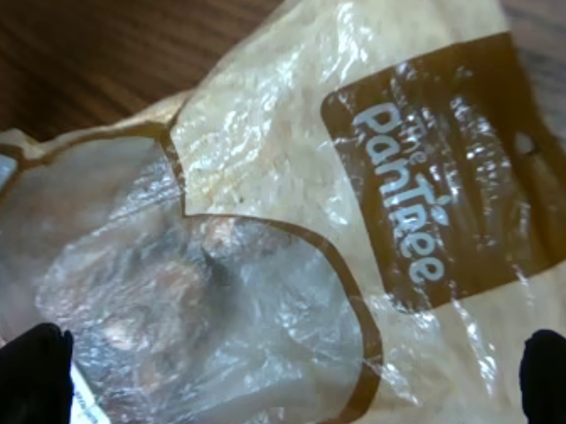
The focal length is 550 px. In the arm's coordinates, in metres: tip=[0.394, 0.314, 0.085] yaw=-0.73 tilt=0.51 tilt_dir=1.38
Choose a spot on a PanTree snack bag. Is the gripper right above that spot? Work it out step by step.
PanTree snack bag: pixel (302, 244)
Going straight down, the gripper lands at: (375, 275)
Gap right in the image ≈ -0.023 m
Gap up in the image ≈ 0.008 m
Image right, in the arm's axes = (cos(yaw), sin(yaw)) = (cos(-0.73), sin(-0.73)) = (0.745, -0.667)
Image up, in the arm's axes = (-sin(yaw), cos(yaw)) = (0.667, 0.745)
Move = gap right · image right + gap up · image up = -0.023 · (0.745, -0.667) + 0.008 · (0.667, 0.745) = (-0.012, 0.021) m
Target = tip + move = (0.394, 0.314) + (-0.012, 0.021) = (0.382, 0.335) m
Length of the move = √((-0.012)² + 0.021²) = 0.024 m
Lined up (within 0.02 m)? 0.024 ≥ 0.02, so no
